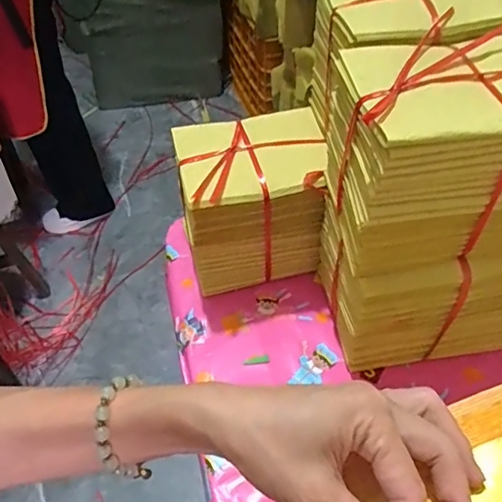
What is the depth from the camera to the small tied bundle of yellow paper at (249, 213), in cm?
56.0
